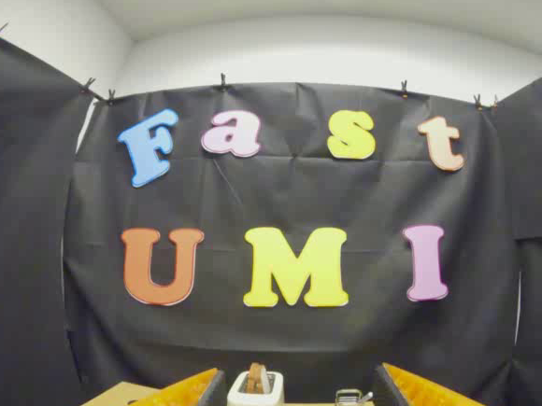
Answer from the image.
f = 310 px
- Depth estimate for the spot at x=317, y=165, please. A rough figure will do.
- approximately 1.13 m
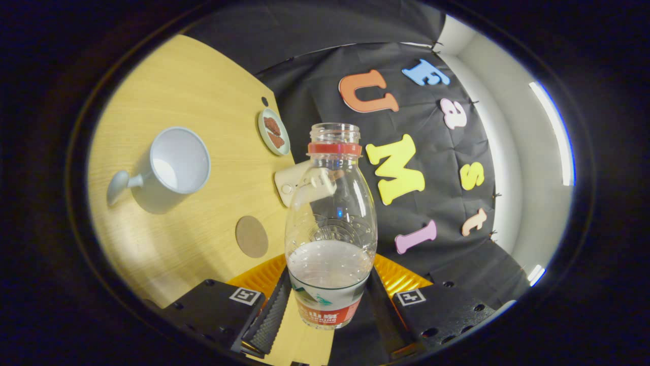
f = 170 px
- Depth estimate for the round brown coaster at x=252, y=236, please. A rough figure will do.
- approximately 0.30 m
